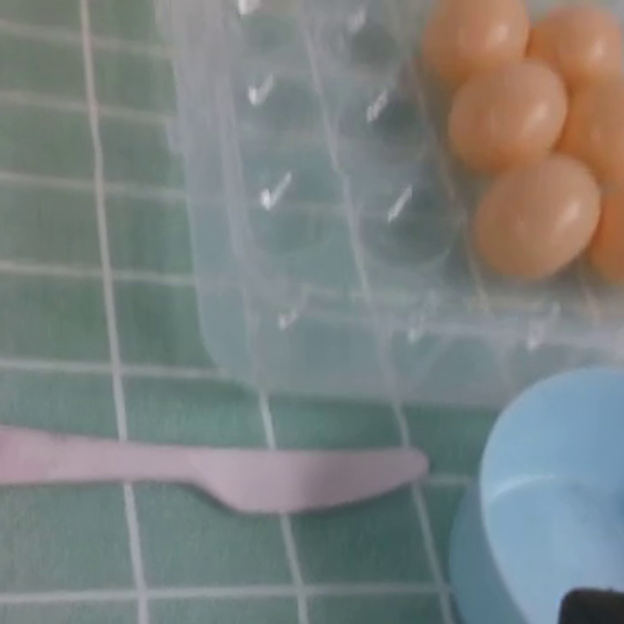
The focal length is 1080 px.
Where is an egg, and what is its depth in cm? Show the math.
Location: (535, 218)
Opposite edges: (489, 264), (586, 167)
Apparent span = sqrt((586 - 489)**2 + (264 - 167)**2) = 137 px
True span ~ 4.9 cm
Distance = focal length * true span / apparent span = 1080 * 4.9 / 137 = 38.6 cm
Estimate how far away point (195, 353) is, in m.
0.349
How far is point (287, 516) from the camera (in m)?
0.327
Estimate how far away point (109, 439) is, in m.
0.321
